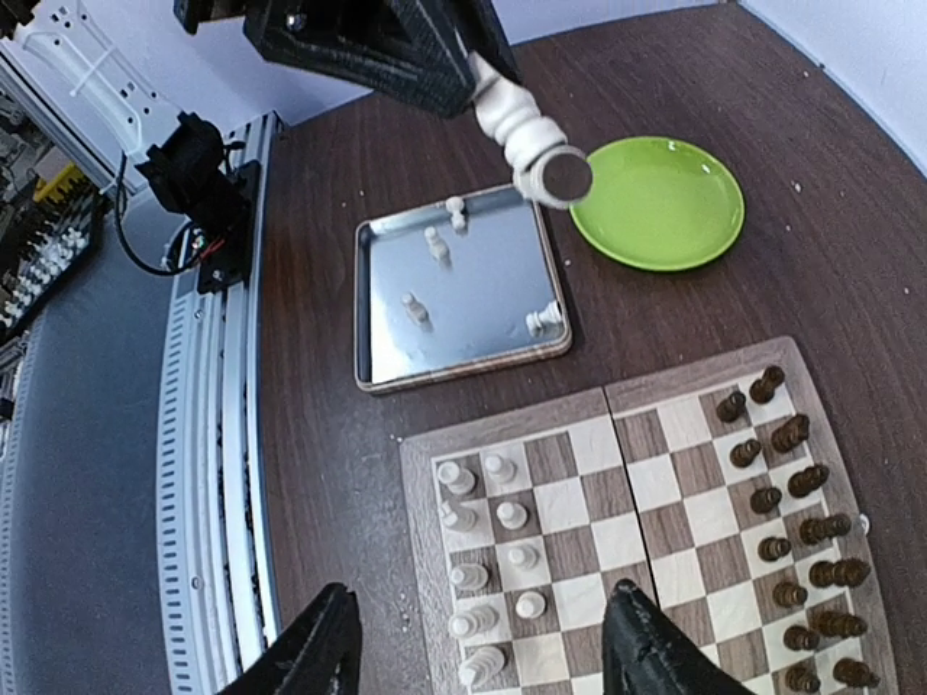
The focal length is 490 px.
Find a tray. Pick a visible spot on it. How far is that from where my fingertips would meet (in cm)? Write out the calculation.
Where the fingertips would meet: at (479, 607), depth: about 9.2 cm
Tray: at (497, 278), depth: about 39.9 cm
Forward = object depth - fingertip depth = 39.9 - 9.2 = 30.7 cm
Right of the fingertips: about 2.0 cm
Down from the fingertips: about -10.7 cm
Total distance = sqrt(forward^2 + right^2 + down^2) = sqrt(30.7^2 + 2.0^2 + (-10.7)^2) = 32.6 cm
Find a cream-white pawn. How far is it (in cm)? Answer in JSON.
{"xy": [455, 477], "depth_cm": 28.0}
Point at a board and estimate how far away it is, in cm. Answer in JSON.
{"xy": [629, 485], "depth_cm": 28.2}
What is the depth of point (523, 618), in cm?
26.0
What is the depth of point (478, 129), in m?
0.49
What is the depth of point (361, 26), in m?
0.14
